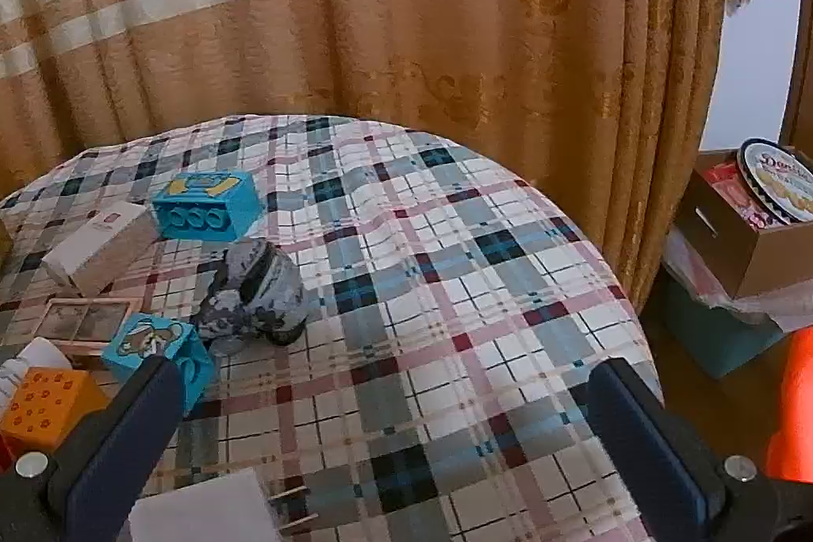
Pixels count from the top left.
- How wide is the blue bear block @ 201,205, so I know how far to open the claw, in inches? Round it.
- 2in
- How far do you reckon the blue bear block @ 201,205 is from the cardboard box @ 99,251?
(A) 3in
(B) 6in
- (A) 3in
